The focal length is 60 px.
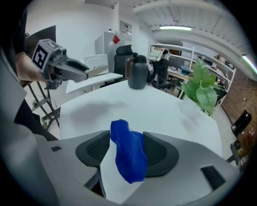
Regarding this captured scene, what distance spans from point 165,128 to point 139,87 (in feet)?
0.942

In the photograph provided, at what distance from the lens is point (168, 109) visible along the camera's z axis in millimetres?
250

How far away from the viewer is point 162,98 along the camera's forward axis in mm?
322

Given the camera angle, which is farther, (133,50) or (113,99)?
(133,50)

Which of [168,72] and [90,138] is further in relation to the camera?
[168,72]

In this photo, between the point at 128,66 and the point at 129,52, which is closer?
the point at 128,66

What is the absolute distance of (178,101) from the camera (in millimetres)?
302

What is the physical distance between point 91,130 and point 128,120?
0.126 meters

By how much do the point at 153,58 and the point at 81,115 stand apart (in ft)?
4.337

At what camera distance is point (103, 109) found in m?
0.250

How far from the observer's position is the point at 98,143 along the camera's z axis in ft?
0.219

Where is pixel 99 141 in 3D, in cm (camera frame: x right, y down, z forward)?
(-3.7, 5.2, 6.9)

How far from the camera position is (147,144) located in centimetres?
7.5

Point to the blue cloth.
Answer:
[129, 157]

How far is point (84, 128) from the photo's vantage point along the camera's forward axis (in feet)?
0.560

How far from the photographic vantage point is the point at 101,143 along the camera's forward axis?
72 millimetres

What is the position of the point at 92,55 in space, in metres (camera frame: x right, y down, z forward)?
(-0.381, -0.516, 0.514)

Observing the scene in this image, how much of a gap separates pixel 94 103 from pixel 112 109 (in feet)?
0.341
